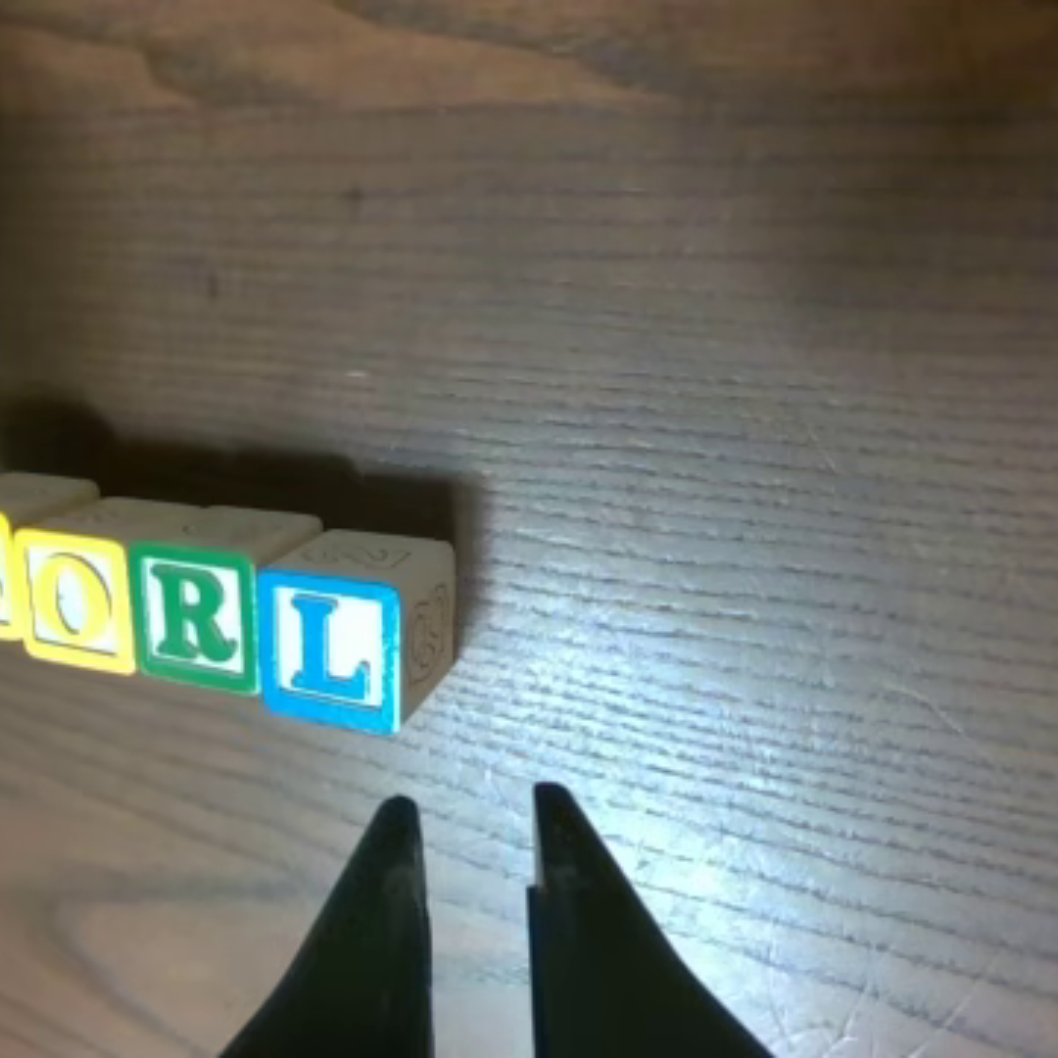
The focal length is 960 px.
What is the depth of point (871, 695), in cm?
17.8
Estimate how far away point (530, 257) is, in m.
0.18
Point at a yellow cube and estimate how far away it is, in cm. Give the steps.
Location: (77, 568)
Edges: (85, 665), (113, 497)
Size in the image = √((113 − 85)² + (665 − 497)²) = 170 px
Physical size ≈ 3.8 cm
Depth = focal length × physical size / size in the image = 960 × 3.8 / 170 = 21.5 cm
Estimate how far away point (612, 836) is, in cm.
20.5
